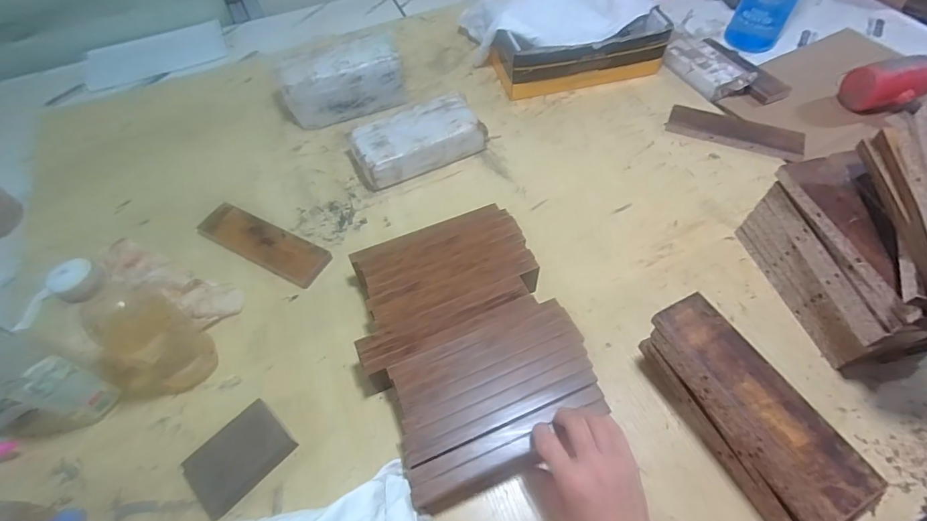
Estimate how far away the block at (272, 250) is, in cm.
67.5
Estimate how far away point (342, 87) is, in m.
0.760
